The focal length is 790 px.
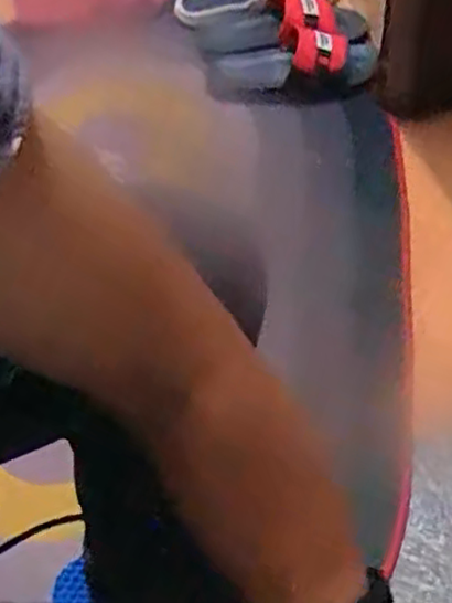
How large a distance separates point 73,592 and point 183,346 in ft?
1.59

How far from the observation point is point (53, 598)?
0.74 meters

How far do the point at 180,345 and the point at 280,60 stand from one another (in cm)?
84.3

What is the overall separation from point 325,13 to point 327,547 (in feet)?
2.97

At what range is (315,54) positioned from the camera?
106.9cm

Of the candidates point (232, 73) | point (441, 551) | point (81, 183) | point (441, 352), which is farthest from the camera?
point (232, 73)

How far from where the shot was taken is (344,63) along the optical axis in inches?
42.49

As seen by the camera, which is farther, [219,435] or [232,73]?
[232,73]

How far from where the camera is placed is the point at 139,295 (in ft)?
1.09

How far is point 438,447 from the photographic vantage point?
817 mm

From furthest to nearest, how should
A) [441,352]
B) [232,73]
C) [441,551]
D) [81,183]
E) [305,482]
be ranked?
[232,73] → [441,352] → [441,551] → [305,482] → [81,183]

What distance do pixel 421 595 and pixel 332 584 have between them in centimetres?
42.2

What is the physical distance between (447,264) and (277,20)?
41.1 centimetres

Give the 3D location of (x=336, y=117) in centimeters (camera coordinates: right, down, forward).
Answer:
(14.9, -24.5, 106.1)

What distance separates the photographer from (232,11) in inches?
44.77

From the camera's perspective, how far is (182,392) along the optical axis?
13.71 inches

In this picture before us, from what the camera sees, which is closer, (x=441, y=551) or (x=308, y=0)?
(x=441, y=551)

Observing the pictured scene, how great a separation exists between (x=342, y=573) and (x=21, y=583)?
493 millimetres

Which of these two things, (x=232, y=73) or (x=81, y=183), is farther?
(x=232, y=73)

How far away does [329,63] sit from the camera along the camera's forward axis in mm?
1073

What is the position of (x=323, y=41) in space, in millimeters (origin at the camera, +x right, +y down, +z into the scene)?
(131, -347, 1064)

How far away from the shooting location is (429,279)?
1.03m

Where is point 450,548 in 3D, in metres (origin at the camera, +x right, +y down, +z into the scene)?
(0.219, 0.241, 0.761)
